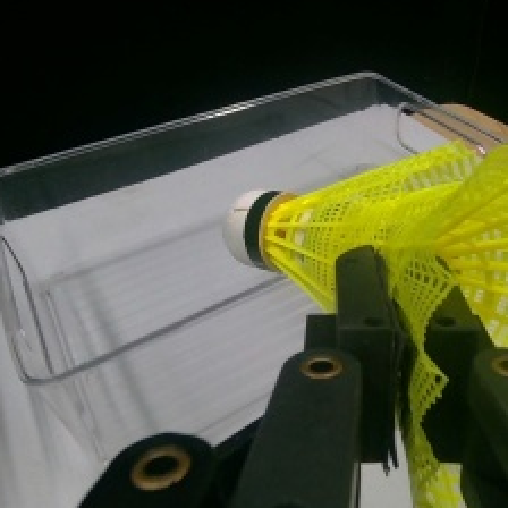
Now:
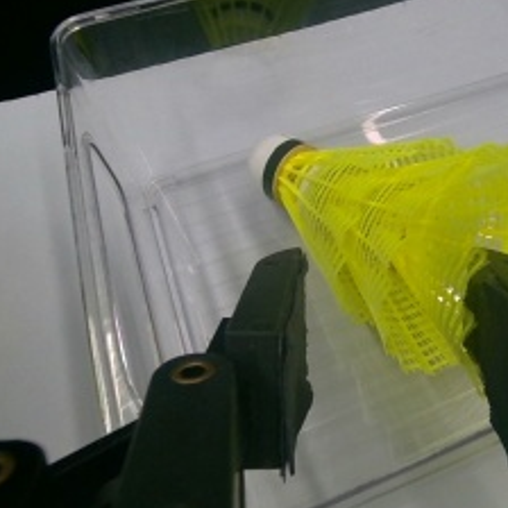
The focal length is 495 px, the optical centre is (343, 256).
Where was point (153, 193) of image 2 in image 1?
[47, 285]
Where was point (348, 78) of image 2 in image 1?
[188, 201]
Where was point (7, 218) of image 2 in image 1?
out of view
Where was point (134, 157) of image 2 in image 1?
[33, 267]
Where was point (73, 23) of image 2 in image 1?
out of view
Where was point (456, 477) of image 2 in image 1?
[256, 412]
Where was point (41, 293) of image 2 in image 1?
out of view
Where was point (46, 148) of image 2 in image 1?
out of view
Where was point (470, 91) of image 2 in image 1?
hidden
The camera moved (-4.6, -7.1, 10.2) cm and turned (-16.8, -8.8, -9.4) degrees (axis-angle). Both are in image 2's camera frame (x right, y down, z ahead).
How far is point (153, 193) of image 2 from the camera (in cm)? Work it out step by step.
Same point in image 1: (47, 285)
Lens distortion: small
Without the rotation = (47, 285) rotated by (16.8, 8.8, 9.4) degrees = (144, 100)
Disparity in y = 100 − 193 = -93 px
Pixels from centre = 100 − 256 = -156 px
Depth = (focal length × move down − pixels from centre × move ahead) ÷ disparity = (495 × (-7.1) − (-156) × 10.2) ÷ (-93) = (-3514.5 − (-1591.2)) ÷ (-93) = -1923.3 ÷ (-93) = 20.7 cm
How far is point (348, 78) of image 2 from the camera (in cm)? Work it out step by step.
Same point in image 1: (188, 201)
Lens distortion: small
Without the rotation = (188, 201) rotated by (16.8, 8.8, 9.4) degrees = (283, 29)
Disparity in x = 283 − 348 = -65 px
Pixels from centre = 283 − 343 = -60 px
Depth = (focal length × move right − pixels from centre × move ahead) ÷ disparity = (495 × (-4.6) − (-60) × 10.2) ÷ (-65) = (-2277 − (-612)) ÷ (-65) = -1665 ÷ (-65) = 25.6 cm
